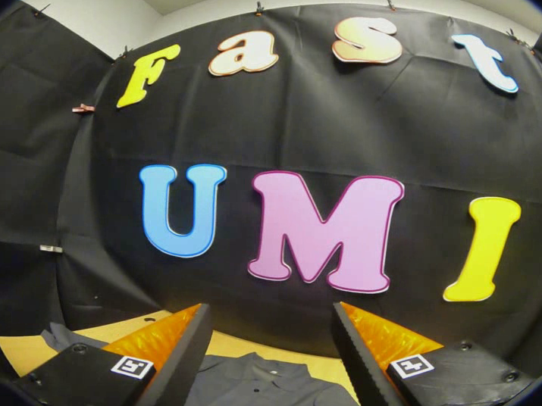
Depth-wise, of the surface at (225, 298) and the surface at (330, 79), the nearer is the surface at (330, 79).
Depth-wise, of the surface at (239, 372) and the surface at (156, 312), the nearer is the surface at (239, 372).
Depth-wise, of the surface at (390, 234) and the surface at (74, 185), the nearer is the surface at (390, 234).
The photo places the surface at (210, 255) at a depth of 0.672 m.
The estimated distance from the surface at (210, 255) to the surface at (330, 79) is 0.669 m.
